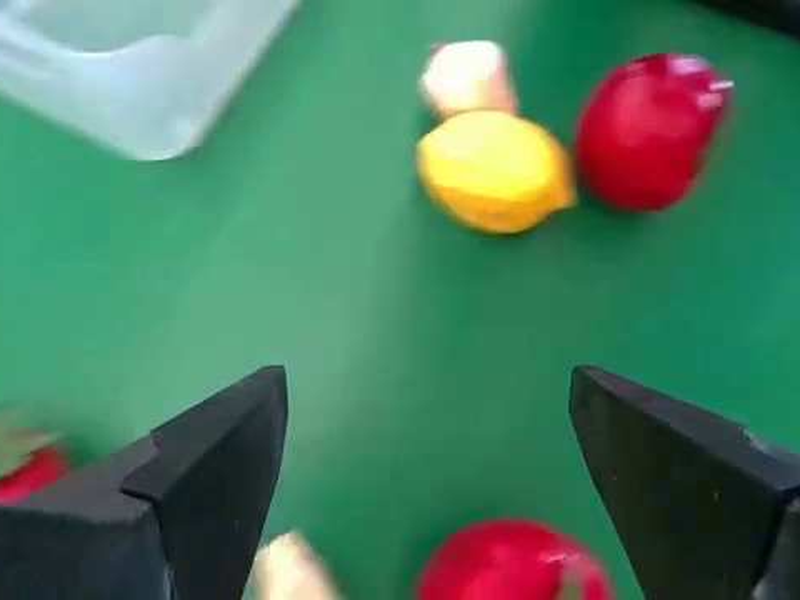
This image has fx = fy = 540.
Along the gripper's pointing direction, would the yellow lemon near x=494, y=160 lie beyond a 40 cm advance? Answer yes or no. no
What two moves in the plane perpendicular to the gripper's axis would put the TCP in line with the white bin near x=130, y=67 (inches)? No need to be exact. left 4 in and up 3 in
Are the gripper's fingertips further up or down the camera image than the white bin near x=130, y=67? down
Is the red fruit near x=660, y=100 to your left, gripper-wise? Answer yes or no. no
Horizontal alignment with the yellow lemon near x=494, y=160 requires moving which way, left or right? right
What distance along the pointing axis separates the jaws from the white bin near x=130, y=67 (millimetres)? 114 mm
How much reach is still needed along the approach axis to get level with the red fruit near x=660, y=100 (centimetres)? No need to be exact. 15 cm
